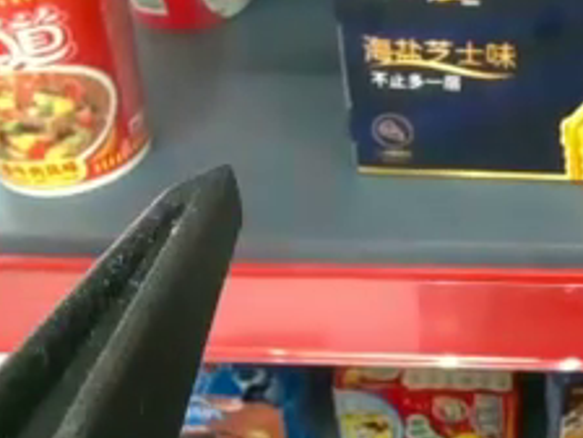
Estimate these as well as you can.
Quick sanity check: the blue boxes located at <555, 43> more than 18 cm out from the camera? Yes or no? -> Yes.
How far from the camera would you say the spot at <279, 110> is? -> Around 40.1 cm.
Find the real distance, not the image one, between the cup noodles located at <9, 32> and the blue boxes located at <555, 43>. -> Around 18.9 cm.
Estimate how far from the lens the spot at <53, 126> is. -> Around 35.1 cm.
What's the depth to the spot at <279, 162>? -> Around 36.9 cm.
